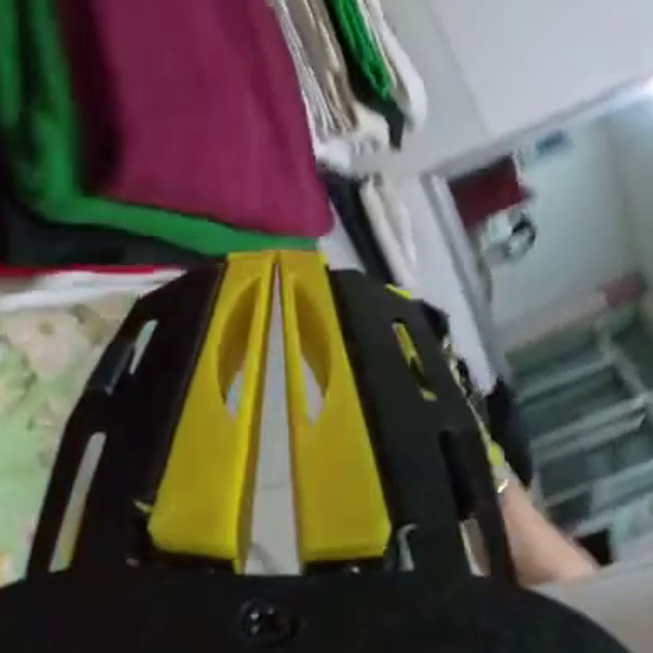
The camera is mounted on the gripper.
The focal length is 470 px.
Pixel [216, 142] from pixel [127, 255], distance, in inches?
The distance separating pixel [216, 142] and pixel [127, 255] is roughly 2.8 in.
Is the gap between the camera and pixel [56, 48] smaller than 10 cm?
No
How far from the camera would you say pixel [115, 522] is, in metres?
Looking through the camera, pixel [115, 522] is about 0.065 m away.
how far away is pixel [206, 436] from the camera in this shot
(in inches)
Pixel [206, 436] appears at a camera distance of 3.0 in.
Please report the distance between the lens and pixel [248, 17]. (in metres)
From the viewpoint of this photo, pixel [248, 17] is 0.303 m away.
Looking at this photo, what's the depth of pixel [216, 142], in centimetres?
From the viewpoint of this photo, pixel [216, 142] is 20.1 cm away.
